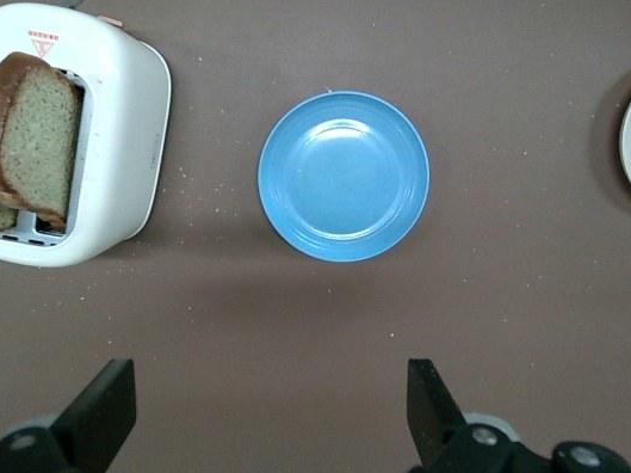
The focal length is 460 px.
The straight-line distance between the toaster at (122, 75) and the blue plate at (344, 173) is 27 centimeters.
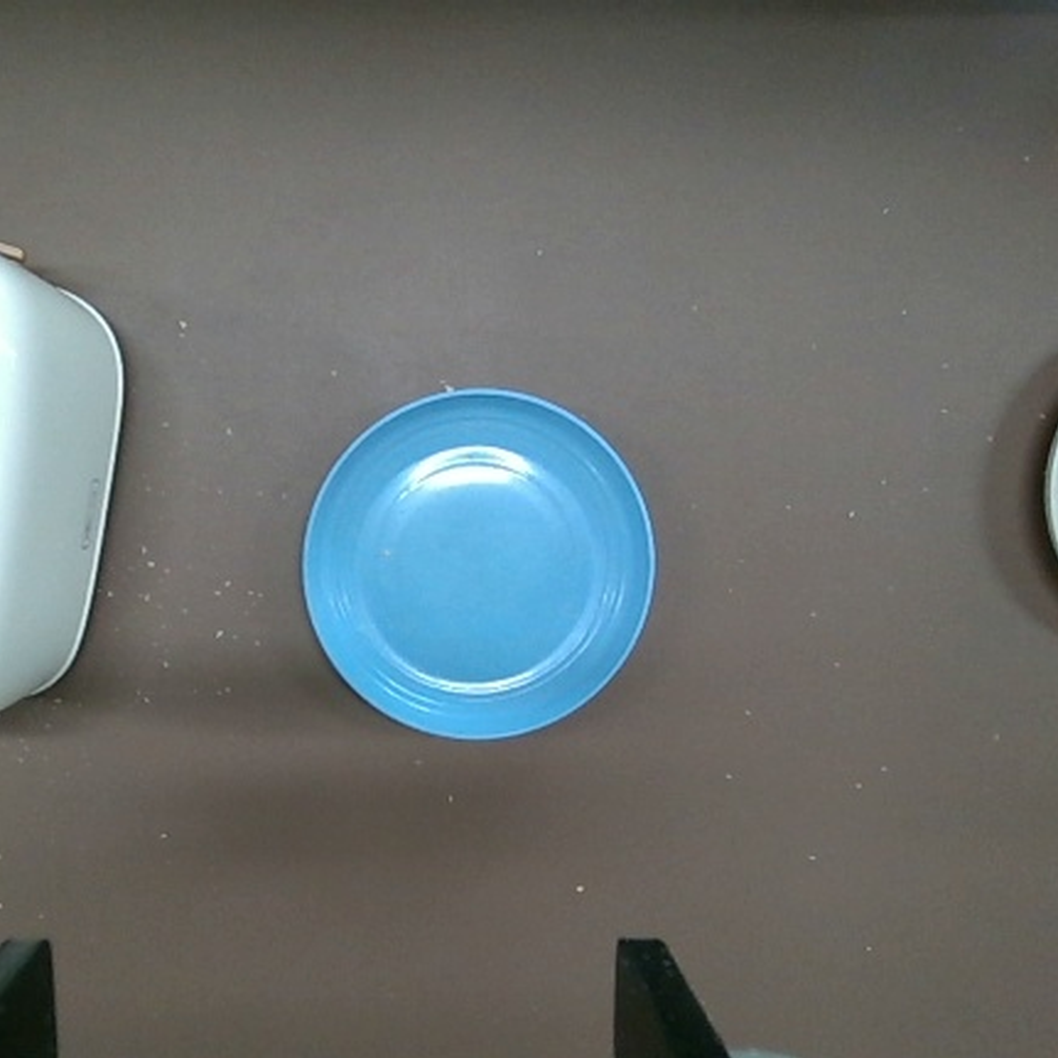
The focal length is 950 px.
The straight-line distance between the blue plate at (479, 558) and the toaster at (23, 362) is 27 centimeters.
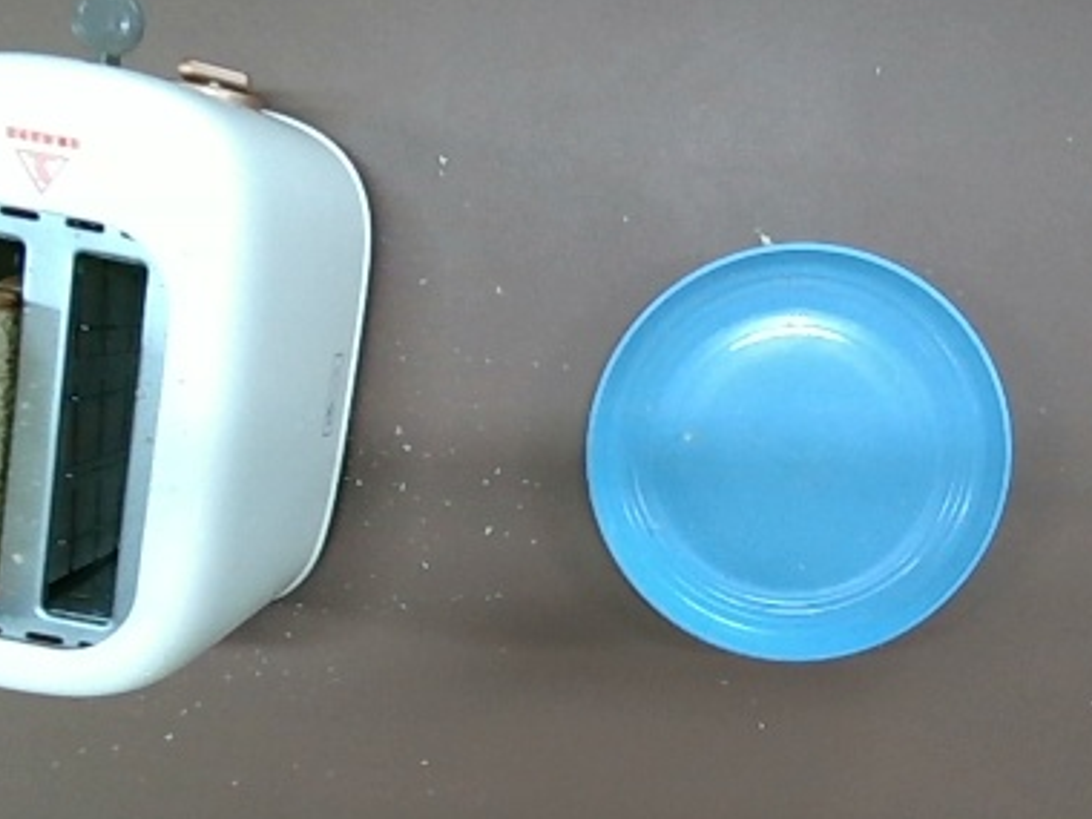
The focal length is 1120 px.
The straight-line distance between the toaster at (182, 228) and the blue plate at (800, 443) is 29 centimeters.
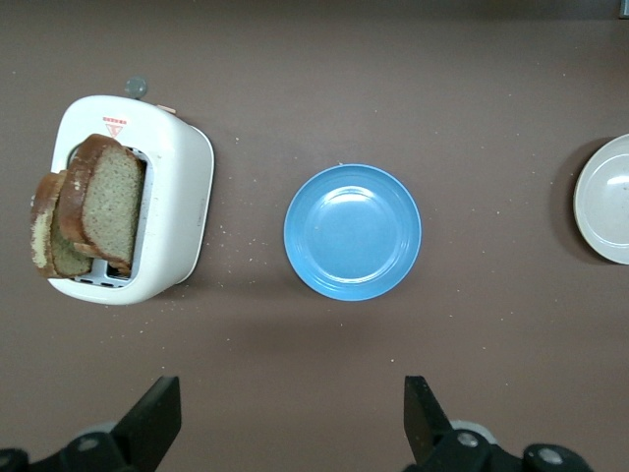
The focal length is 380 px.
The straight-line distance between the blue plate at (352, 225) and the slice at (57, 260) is 36 centimeters.
